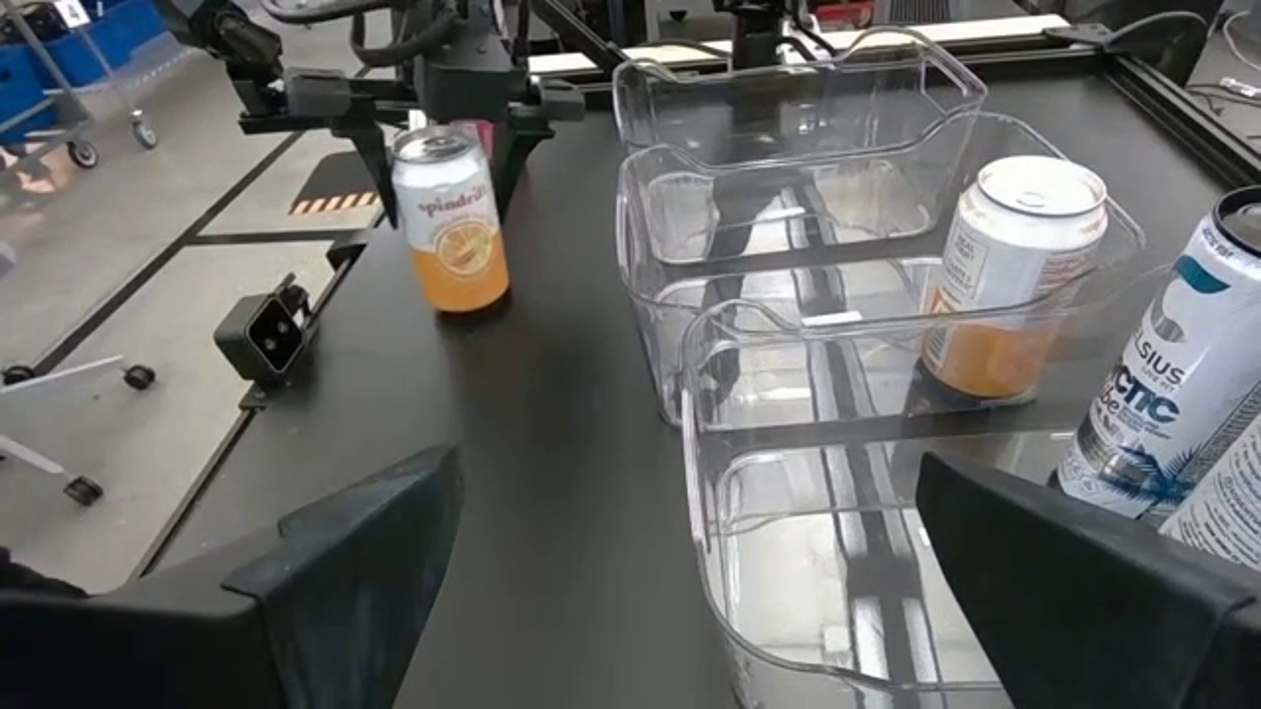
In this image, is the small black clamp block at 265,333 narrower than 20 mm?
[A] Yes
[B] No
[B] No

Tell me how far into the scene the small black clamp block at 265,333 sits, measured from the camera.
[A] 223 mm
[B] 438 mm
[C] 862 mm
[B] 438 mm

